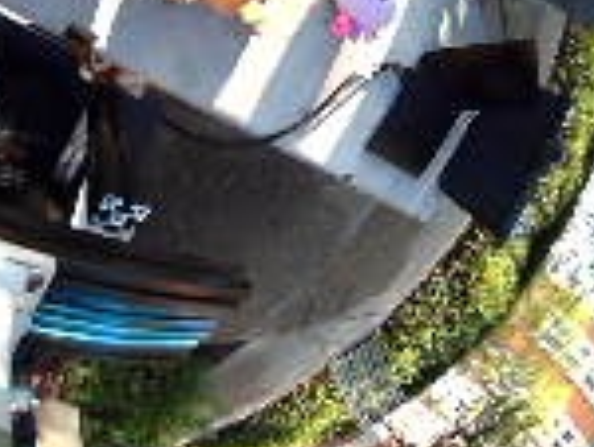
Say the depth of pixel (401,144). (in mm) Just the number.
724

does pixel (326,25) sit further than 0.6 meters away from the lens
No

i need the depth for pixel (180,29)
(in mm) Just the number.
285

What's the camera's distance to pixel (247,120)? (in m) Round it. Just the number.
0.44

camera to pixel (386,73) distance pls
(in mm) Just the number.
553

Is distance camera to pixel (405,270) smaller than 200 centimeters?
No

